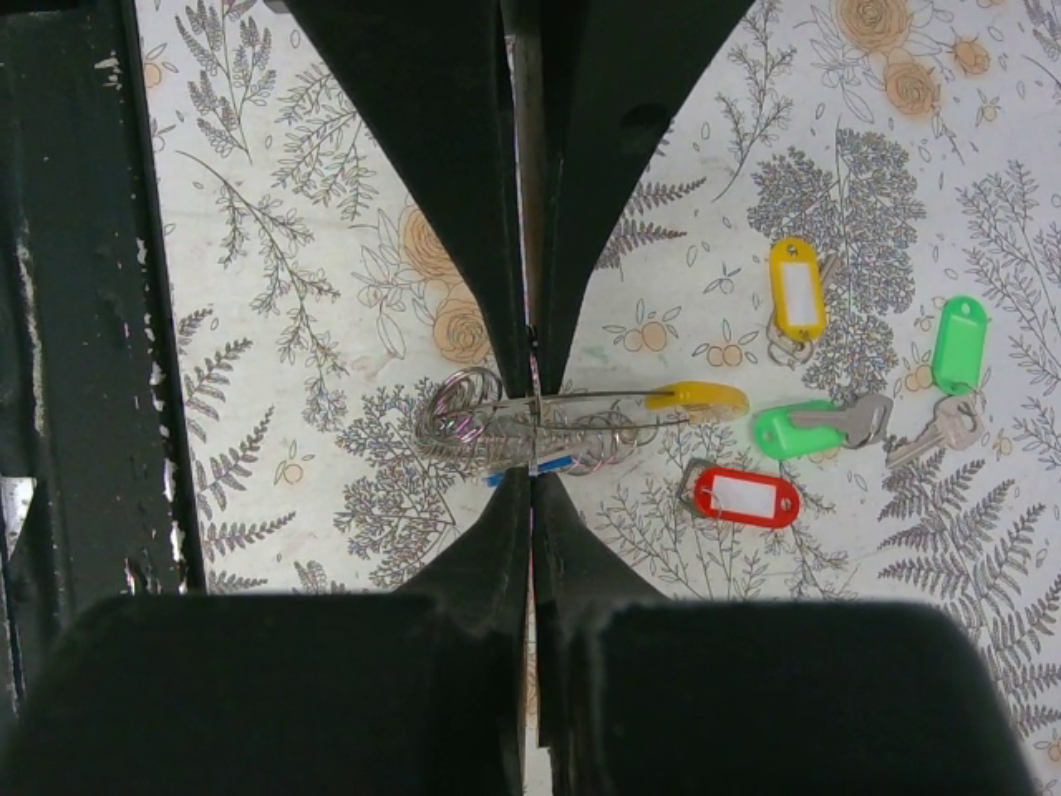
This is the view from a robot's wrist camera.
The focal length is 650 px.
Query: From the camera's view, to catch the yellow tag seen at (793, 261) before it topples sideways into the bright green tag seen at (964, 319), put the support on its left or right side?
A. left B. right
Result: B
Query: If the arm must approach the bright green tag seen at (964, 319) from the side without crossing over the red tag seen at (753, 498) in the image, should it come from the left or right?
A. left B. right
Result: B
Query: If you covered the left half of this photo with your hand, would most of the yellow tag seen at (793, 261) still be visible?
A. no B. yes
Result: B
